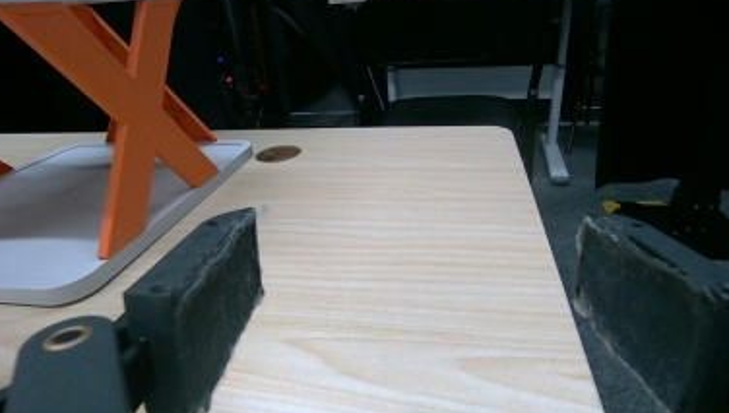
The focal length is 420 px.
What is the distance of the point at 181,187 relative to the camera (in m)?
0.370

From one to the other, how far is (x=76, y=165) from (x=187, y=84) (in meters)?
1.427

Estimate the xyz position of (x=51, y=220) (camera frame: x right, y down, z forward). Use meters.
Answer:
(-0.245, 0.011, 0.337)

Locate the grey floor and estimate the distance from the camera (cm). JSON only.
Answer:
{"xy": [584, 192], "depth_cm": 150.9}

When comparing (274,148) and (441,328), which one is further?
(274,148)

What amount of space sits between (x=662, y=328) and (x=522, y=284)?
6.87 inches

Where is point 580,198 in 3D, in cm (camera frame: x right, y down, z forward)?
(77.3, -2.8, 147.5)

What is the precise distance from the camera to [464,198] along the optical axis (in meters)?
0.331

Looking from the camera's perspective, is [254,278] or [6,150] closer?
[254,278]

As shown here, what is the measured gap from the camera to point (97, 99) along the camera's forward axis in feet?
0.860

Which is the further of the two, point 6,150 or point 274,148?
point 6,150

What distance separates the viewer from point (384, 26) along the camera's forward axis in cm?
90.2

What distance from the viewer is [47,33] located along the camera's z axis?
22.8 centimetres

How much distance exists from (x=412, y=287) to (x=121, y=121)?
0.710ft

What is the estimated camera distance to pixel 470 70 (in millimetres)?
1794

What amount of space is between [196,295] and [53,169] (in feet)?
1.562

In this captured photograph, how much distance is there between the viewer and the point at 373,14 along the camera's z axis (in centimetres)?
88.3

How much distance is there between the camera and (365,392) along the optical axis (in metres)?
0.185
